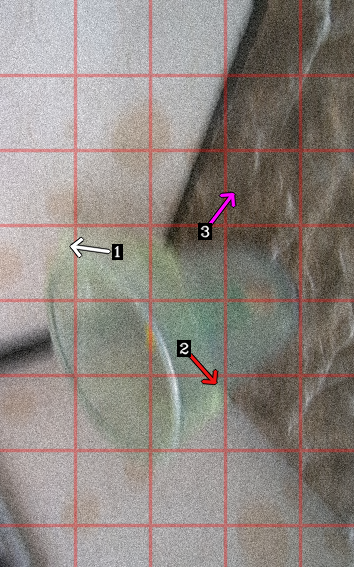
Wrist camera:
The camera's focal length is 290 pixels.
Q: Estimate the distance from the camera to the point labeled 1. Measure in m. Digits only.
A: 0.320
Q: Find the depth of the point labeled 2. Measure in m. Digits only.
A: 0.309
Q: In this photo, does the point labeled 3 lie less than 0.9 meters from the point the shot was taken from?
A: yes
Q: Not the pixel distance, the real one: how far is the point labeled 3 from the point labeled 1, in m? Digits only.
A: 0.294
